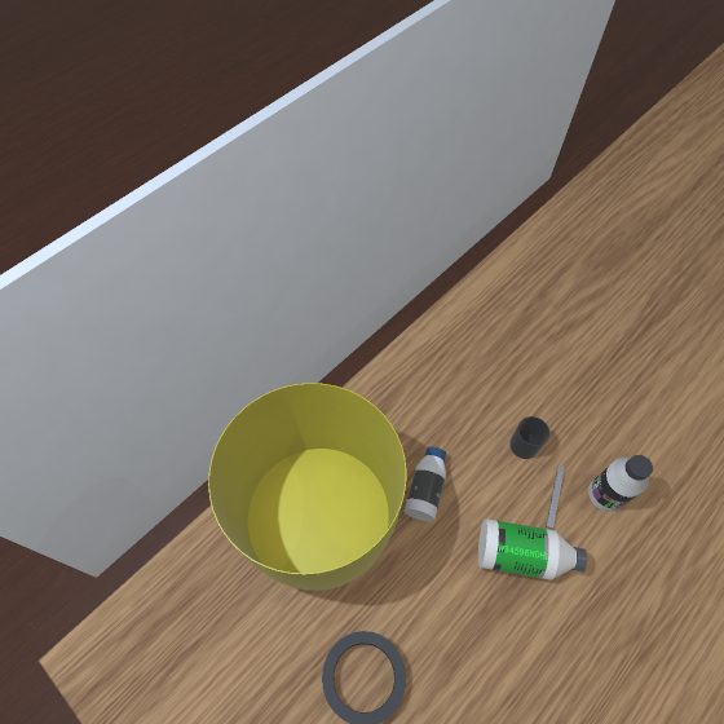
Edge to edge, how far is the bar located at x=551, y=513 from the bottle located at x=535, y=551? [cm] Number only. 1.9
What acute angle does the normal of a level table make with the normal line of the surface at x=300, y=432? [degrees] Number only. 85
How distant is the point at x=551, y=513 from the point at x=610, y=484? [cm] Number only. 9.7
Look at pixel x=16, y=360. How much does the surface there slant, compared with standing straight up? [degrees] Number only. 0
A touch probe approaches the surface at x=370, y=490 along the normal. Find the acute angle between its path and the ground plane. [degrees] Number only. 90
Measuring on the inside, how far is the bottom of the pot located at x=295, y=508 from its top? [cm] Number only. 19.3
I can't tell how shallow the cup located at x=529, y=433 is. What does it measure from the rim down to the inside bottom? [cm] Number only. 5.3
